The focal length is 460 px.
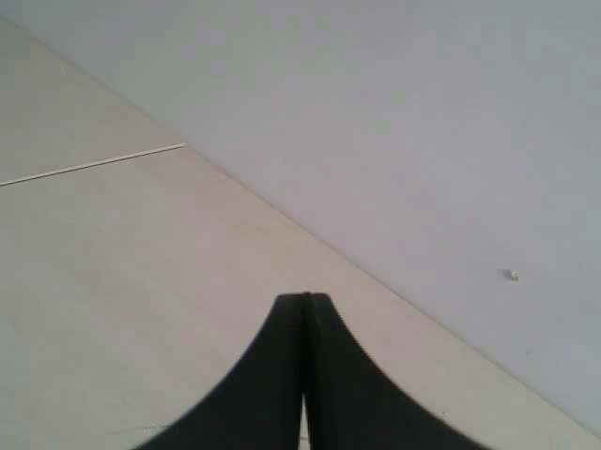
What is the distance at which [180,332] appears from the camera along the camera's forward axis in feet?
1.322

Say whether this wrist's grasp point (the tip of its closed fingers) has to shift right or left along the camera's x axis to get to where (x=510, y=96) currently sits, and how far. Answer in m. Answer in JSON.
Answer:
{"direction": "right", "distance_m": 0.249}

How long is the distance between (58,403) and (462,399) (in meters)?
0.436

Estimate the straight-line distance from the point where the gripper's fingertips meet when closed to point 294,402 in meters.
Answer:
0.045

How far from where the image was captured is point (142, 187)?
0.568 m

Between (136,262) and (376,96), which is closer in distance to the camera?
(136,262)

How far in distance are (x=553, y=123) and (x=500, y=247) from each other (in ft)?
0.554

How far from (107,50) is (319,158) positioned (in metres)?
0.386

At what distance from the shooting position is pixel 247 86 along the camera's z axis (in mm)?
671

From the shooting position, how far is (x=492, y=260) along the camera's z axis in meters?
0.623

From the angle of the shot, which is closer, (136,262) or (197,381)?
(197,381)

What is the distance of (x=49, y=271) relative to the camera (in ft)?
1.260

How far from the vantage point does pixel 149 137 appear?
0.695 metres

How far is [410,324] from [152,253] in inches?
14.17

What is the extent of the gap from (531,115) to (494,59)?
8.0 cm

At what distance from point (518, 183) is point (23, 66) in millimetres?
698

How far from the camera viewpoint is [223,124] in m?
0.705

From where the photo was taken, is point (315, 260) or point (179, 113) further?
point (179, 113)

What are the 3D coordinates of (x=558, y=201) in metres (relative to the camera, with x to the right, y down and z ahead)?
(0.317, -0.004, 0.570)

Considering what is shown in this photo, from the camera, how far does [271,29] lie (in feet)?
2.068

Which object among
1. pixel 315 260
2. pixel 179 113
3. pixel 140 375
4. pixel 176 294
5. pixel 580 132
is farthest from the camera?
pixel 179 113

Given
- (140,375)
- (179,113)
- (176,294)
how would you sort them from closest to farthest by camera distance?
(140,375) → (176,294) → (179,113)

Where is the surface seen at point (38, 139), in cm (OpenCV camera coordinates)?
(-29.9, -7.5, 53.7)

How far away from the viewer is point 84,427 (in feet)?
0.968

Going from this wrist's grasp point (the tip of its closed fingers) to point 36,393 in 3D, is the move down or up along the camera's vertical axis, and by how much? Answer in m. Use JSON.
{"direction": "down", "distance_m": 0.089}

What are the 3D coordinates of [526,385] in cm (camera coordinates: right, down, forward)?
(32.1, 25.6, 65.9)

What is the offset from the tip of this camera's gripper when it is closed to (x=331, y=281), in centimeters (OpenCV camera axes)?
(4.2, 7.2, 49.6)
